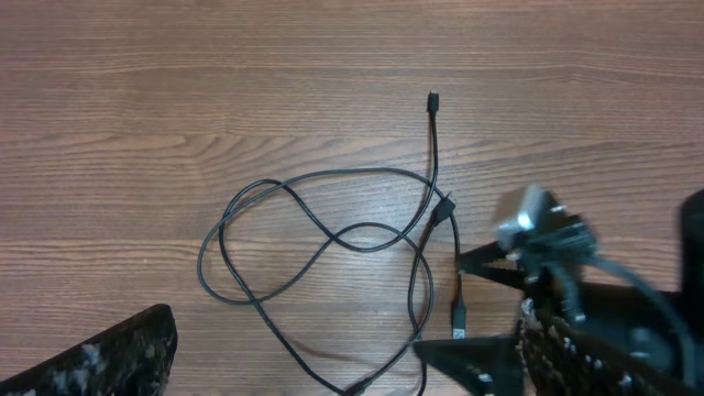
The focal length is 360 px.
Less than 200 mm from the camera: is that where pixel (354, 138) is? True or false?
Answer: false
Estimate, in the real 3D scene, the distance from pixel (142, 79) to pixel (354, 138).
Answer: approx. 269 mm
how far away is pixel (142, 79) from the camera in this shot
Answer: approx. 433 mm
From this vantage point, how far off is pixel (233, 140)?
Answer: approx. 424 mm
